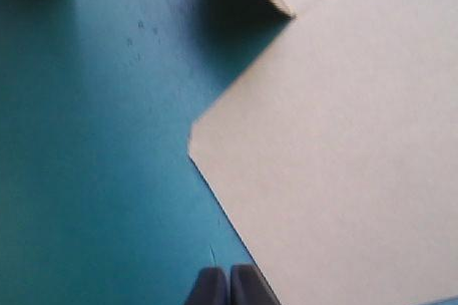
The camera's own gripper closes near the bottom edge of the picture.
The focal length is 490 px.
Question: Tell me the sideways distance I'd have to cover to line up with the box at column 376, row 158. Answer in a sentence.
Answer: In the left-right direction, the box at column 376, row 158 is displaced from the claw by 3.2 in to the right.

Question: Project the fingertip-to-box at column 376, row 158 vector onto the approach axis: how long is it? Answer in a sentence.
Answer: The remaining forward travel before the fingers are even with the box at column 376, row 158 is 5.9 in.

